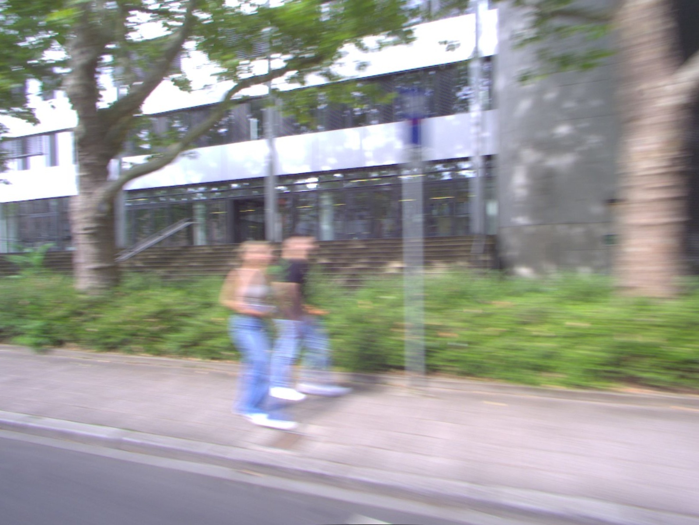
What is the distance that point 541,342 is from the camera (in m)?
4.74

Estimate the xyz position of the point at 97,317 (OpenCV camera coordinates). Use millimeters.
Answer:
(-4091, 863, 7178)

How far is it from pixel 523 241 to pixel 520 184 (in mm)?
1564

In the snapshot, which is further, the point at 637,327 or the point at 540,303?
the point at 540,303

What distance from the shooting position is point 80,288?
772 cm

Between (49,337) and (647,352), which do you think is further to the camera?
(49,337)

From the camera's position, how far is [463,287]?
243 inches

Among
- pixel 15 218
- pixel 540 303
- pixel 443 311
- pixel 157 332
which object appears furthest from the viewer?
pixel 15 218

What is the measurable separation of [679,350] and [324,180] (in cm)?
1789

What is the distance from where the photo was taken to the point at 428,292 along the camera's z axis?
652 cm

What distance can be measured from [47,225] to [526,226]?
3377 cm

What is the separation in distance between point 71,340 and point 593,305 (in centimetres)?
781

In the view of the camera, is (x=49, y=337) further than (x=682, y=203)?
Yes

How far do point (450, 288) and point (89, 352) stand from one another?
5.62 meters

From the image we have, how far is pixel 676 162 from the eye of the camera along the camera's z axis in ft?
14.1

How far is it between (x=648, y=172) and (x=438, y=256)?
785cm

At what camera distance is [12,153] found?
11.8 m

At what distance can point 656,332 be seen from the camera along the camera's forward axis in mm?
4269

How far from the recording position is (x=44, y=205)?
31478 mm

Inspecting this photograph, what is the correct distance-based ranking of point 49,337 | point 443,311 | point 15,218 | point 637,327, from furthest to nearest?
point 15,218 > point 49,337 > point 443,311 > point 637,327

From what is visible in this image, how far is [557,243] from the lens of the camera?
11.5 m

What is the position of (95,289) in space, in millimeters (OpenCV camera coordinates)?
(-4477, 467, 7795)

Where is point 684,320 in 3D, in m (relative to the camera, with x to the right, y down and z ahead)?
(3.36, 0.56, 4.14)
